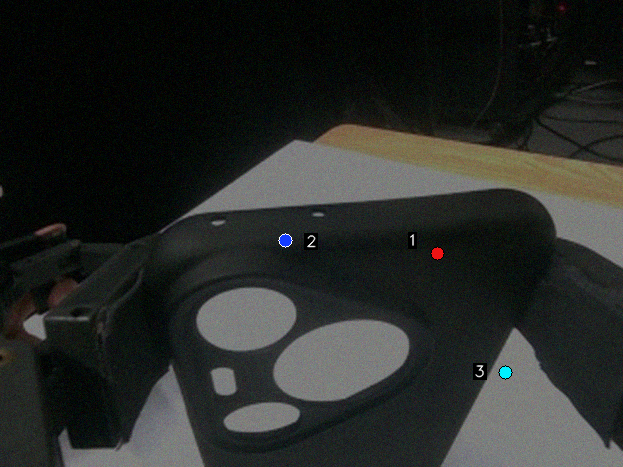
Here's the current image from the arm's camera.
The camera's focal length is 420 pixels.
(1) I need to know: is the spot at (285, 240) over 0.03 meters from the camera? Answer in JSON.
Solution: {"answer": true}
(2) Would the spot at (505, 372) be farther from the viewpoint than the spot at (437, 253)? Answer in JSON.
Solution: {"answer": true}
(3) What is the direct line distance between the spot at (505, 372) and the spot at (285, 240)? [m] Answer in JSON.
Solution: {"answer_m": 0.257}
